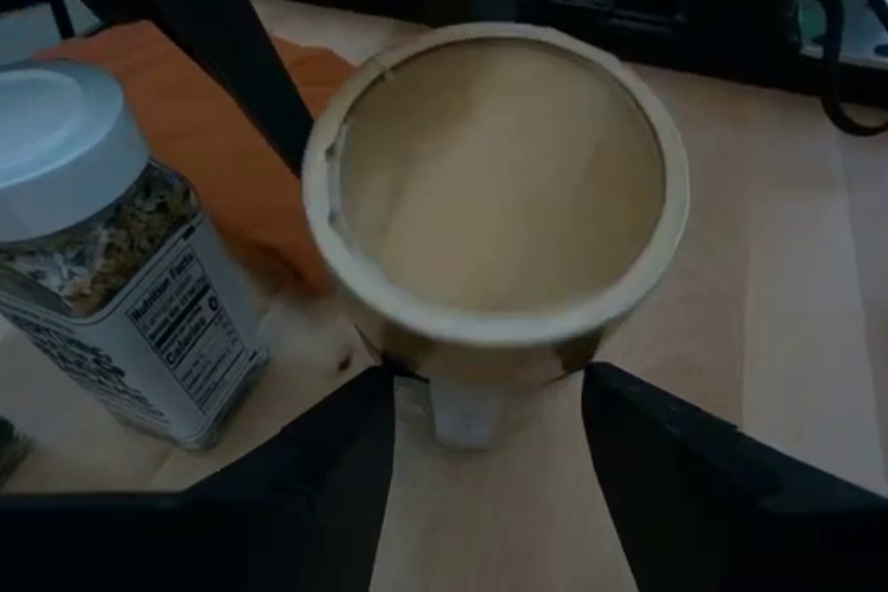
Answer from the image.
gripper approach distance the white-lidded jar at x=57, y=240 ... 0.3 inches.
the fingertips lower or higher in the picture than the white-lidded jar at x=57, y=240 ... Lower.
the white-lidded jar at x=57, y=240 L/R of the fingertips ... Left.
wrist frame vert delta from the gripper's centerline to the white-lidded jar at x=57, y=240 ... Up 1.1 inches.
